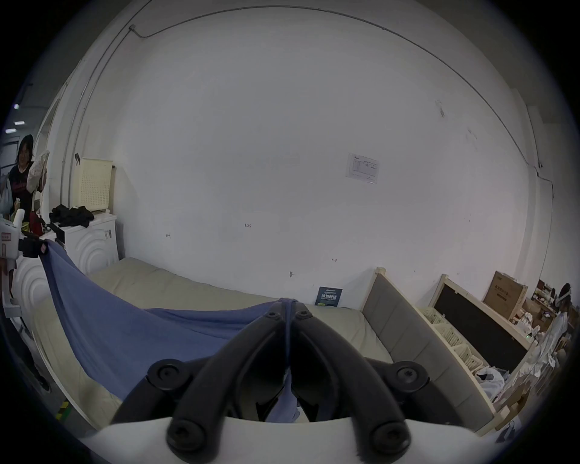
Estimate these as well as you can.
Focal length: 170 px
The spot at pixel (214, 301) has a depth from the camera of 0.939 metres.
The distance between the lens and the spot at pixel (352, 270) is 1.147 metres.
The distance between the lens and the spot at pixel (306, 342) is 0.073 metres.
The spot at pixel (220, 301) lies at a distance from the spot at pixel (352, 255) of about 0.924 metres.
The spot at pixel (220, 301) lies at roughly 0.967 metres from the camera.
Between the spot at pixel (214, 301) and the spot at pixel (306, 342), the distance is 1.057 metres.
